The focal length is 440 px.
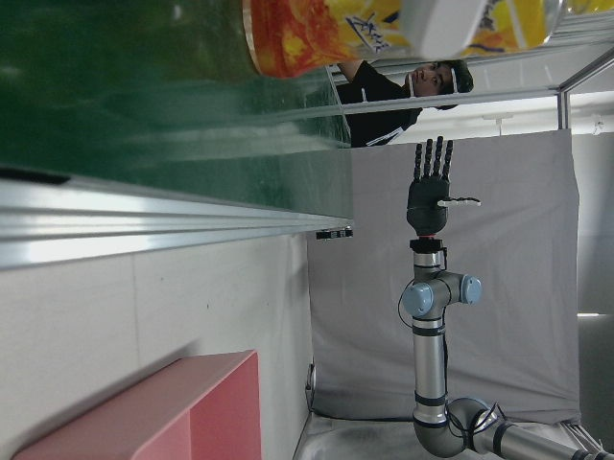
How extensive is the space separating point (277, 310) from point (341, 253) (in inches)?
20.89

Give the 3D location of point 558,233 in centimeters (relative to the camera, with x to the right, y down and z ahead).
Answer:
(85.9, 1.3, 151.8)

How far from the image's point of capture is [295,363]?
134.9 cm

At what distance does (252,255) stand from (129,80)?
0.84 meters

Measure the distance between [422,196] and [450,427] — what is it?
0.61m

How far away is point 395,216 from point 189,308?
108.5 centimetres

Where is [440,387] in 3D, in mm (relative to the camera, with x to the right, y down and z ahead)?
(337, 403, 1128)

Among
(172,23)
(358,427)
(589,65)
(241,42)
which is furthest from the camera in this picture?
(358,427)

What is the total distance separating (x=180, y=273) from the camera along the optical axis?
622 millimetres

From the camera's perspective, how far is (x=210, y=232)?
0.20 metres

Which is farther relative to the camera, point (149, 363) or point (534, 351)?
point (534, 351)

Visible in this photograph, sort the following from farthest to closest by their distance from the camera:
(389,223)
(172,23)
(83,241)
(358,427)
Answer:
(389,223)
(358,427)
(172,23)
(83,241)

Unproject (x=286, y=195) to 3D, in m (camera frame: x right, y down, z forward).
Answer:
(-0.019, -0.029, 0.375)

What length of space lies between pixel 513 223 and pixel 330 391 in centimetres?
88.9

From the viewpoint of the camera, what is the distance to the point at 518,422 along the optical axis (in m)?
1.53

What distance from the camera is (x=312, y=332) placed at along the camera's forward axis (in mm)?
1667

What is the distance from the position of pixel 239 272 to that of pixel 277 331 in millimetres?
336

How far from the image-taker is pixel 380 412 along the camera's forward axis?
1.58 m

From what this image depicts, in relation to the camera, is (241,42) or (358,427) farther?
(358,427)

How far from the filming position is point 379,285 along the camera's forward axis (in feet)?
5.29

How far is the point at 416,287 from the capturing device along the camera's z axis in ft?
3.67

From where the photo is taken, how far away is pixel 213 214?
20.0 centimetres

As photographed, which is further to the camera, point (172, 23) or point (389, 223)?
point (389, 223)
